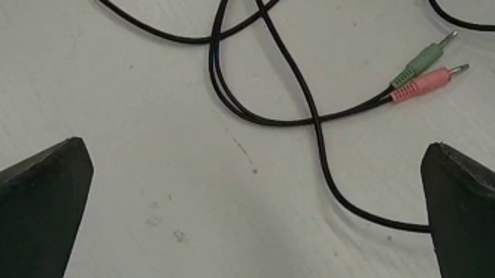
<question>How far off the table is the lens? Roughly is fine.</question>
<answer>28 cm</answer>
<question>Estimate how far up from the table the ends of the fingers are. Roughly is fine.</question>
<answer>14 cm</answer>
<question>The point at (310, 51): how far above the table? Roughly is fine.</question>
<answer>0 cm</answer>
